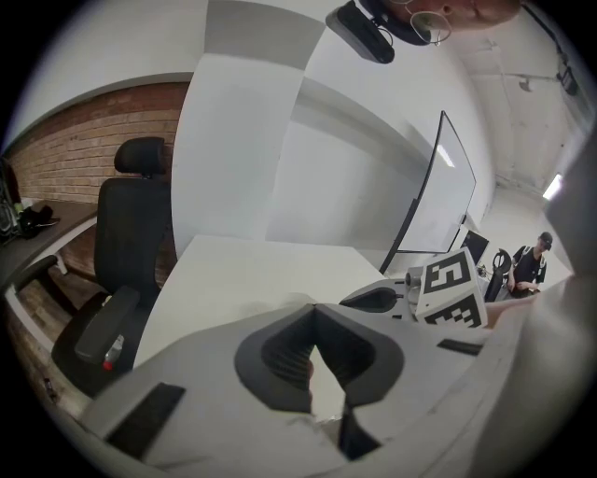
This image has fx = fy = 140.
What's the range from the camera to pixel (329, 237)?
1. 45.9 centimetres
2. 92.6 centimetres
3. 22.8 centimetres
2

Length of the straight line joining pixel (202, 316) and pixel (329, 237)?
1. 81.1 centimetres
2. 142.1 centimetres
1

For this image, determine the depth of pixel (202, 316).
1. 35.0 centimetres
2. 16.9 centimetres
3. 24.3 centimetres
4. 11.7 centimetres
3

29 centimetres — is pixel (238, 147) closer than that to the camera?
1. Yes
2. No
2

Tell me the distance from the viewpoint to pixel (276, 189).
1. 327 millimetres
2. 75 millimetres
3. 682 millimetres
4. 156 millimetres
3

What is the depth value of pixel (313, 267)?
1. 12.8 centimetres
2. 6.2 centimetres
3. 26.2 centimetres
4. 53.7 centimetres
4

